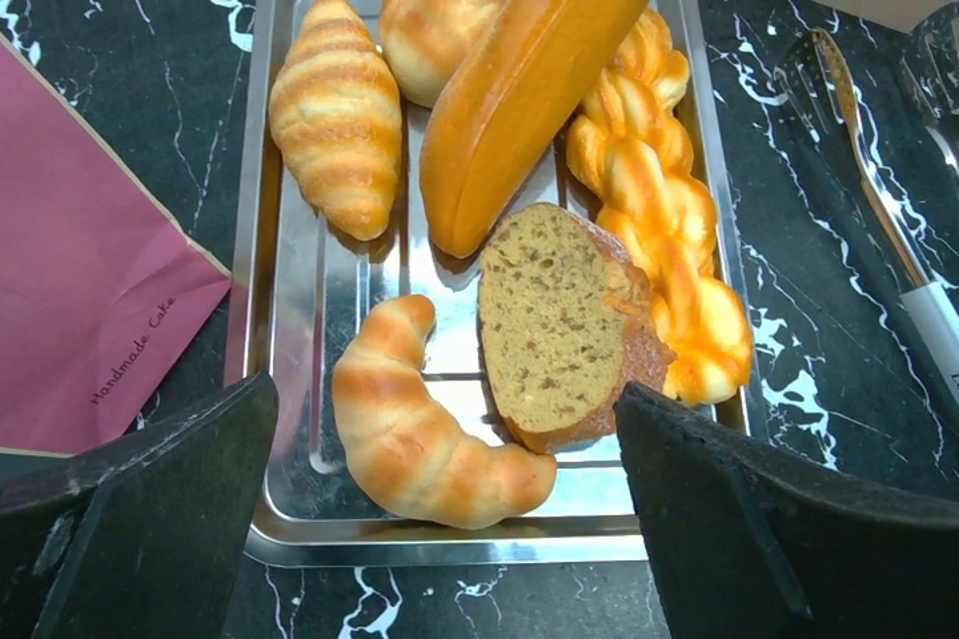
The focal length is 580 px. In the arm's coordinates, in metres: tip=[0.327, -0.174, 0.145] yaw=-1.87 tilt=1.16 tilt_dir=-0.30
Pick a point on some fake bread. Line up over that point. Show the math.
Fake bread: at (501, 127)
Where the gripper would land: (444, 435)
Offset right in the picture ≈ 0.024 m
Offset up in the picture ≈ 0.132 m
Picture right, in the arm's axes = (cos(yaw), sin(yaw)) = (cos(-1.87), sin(-1.87)) = (-0.295, -0.956)
Picture up, in the arm's axes = (-sin(yaw), cos(yaw)) = (0.956, -0.295)
Move = offset right · picture right + offset up · picture up = 0.024 · (-0.295, -0.956) + 0.132 · (0.956, -0.295) = (0.119, -0.062) m
Goal = tip + move = (0.327, -0.174) + (0.119, -0.062) = (0.446, -0.236) m
Length of the move = √(0.119² + (-0.062)²) = 0.134 m
Already lined up (within 0.02 m)? 0.134 ≥ 0.02, so no
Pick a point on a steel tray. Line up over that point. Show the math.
Steel tray: at (297, 321)
Where the gripper would land: (444, 435)
Offset right in the picture ≈ -0.075 m
Offset up in the picture ≈ 0.061 m
Picture right, in the arm's axes = (cos(yaw), sin(yaw)) = (cos(-1.87), sin(-1.87)) = (-0.295, -0.956)
Picture up, in the arm's axes = (-sin(yaw), cos(yaw)) = (0.956, -0.295)
Move = offset right · picture right + offset up · picture up = -0.075 · (-0.295, -0.956) + 0.061 · (0.956, -0.295) = (0.080, 0.054) m
Goal = tip + move = (0.327, -0.174) + (0.080, 0.054) = (0.407, -0.120) m
Length of the move = √(0.080² + 0.054²) = 0.097 m
Already lined up (within 0.02 m)? 0.097 ≥ 0.02, so no
